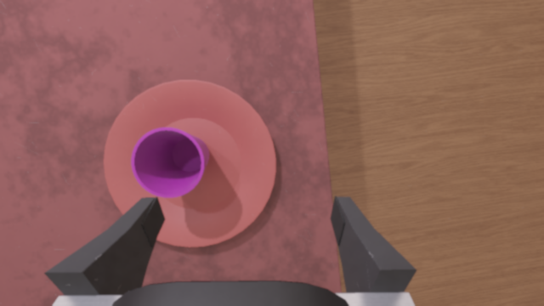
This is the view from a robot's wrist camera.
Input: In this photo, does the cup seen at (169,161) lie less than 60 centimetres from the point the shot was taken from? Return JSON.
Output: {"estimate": true}
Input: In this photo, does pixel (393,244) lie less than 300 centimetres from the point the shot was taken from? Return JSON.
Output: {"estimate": true}
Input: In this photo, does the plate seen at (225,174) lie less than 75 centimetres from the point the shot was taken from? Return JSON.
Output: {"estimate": true}
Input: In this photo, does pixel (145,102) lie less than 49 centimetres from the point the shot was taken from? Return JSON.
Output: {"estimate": true}
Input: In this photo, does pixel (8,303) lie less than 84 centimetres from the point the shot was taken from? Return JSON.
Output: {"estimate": true}
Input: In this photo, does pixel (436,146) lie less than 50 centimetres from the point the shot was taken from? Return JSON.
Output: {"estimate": false}
